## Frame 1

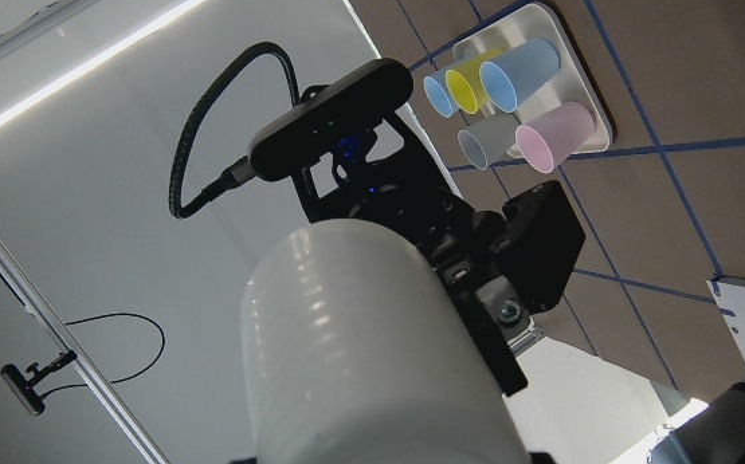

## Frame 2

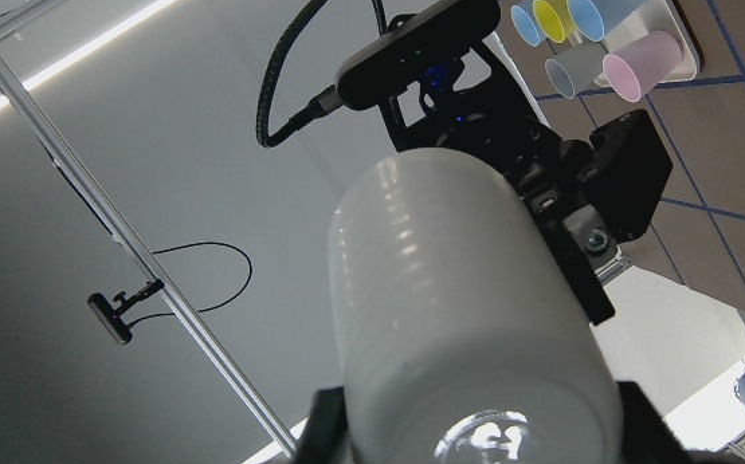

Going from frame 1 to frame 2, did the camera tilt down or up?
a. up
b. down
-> b
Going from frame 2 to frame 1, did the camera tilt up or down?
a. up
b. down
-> a
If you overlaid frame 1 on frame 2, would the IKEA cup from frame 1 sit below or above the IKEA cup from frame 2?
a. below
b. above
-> a
